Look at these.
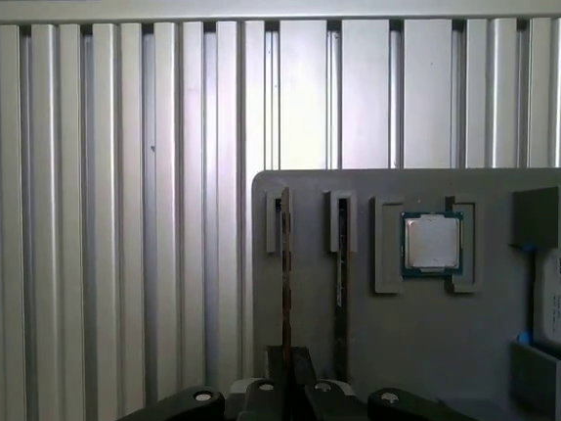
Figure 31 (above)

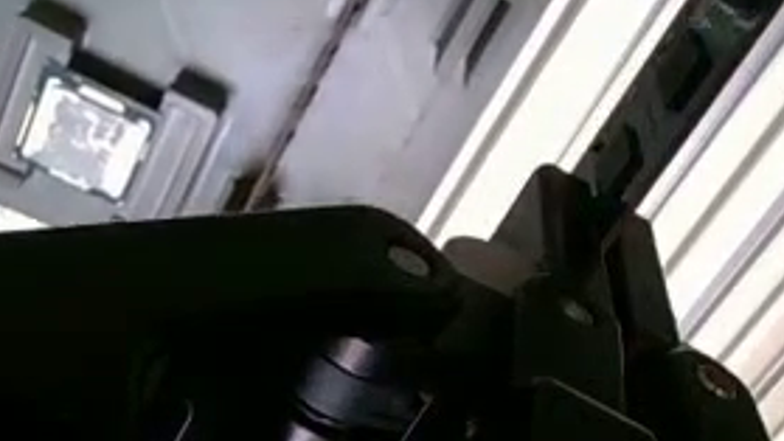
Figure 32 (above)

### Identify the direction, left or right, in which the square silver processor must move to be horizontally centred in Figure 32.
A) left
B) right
B

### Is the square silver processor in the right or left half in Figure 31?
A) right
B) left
A

